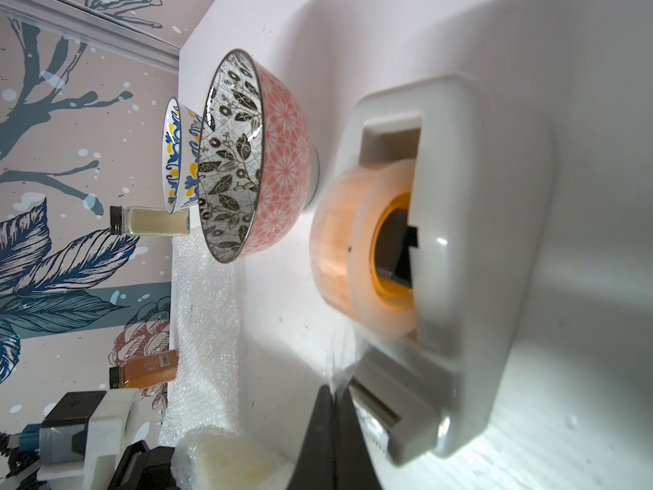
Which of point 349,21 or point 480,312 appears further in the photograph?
point 349,21

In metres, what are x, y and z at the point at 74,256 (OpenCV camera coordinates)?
(-0.501, 0.021, 0.559)

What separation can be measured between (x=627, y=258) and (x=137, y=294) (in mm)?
766

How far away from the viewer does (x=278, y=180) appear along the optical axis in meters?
0.14

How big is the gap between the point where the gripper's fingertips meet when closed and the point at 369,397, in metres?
0.01

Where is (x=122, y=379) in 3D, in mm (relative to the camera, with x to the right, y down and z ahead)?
(-357, 220, 492)

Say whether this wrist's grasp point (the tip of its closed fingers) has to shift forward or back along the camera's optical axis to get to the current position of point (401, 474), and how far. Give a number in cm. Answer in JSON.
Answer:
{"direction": "forward", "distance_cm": 4.2}

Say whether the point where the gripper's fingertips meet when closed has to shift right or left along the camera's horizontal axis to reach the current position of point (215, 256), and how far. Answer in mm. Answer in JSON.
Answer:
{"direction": "left", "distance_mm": 77}

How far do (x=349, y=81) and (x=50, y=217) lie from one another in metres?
0.65

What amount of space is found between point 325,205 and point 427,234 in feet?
0.10

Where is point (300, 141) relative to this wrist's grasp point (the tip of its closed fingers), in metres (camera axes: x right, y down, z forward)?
(-0.017, -0.101, 0.049)

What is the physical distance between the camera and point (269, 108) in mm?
129

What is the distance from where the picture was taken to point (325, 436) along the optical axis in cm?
7.1

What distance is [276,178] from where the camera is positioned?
13.4 cm

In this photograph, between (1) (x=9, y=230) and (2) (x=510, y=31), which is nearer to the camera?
(2) (x=510, y=31)

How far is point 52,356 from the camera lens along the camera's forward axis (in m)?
0.57

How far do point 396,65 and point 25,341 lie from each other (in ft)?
2.54

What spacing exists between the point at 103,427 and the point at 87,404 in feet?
0.07

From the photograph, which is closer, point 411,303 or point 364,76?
point 411,303

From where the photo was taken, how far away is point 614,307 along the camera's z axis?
0.253 ft

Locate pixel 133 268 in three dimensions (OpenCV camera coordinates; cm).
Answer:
(-42.9, 4.8, 62.2)

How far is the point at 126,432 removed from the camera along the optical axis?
19.7cm

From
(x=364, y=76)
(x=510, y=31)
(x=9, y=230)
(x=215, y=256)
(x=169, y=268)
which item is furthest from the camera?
(x=169, y=268)

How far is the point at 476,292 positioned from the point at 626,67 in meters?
0.07

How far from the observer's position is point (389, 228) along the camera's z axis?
0.256ft

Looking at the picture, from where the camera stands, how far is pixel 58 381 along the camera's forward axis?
582 millimetres

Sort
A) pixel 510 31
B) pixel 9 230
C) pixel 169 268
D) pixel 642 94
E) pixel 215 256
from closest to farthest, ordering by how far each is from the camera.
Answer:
pixel 642 94 → pixel 510 31 → pixel 215 256 → pixel 9 230 → pixel 169 268
